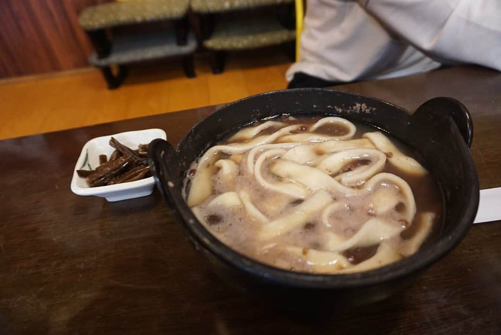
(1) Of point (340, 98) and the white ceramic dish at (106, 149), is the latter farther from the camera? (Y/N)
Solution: Y
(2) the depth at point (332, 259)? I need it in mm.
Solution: 270 mm
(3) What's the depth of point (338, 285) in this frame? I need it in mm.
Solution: 222 mm
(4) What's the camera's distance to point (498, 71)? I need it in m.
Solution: 0.490 m
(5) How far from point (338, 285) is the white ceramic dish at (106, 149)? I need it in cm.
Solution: 29.3 cm
